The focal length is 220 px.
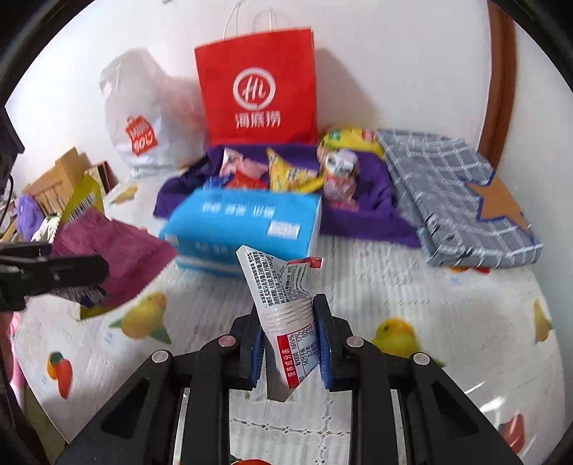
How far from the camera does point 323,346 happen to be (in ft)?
0.26

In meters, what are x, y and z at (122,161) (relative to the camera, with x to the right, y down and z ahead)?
(-0.629, -0.304, 0.606)

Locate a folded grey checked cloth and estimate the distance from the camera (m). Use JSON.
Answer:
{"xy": [454, 194], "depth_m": 0.285}

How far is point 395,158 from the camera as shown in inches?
11.94

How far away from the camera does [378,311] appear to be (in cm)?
18.8

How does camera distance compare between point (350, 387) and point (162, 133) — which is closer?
point (350, 387)

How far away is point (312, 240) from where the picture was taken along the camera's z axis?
0.618 feet

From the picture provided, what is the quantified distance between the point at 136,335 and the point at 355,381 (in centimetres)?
21.1

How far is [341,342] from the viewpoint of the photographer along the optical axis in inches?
3.05

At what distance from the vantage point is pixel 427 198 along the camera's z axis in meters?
0.24

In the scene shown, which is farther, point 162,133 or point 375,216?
point 162,133

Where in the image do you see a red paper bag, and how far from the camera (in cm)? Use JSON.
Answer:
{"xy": [256, 85], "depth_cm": 33.1}

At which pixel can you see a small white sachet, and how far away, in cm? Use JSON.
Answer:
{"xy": [283, 304], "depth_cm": 8.9}

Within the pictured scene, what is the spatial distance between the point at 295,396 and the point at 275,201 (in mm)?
175

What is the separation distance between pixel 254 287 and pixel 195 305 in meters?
0.14

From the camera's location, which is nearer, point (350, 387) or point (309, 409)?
point (350, 387)

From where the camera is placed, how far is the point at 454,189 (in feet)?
0.97

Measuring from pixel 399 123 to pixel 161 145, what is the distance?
0.56 m

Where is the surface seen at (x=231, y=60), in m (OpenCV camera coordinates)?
(-0.110, -0.340, 0.293)

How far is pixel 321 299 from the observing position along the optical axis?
0.10 m
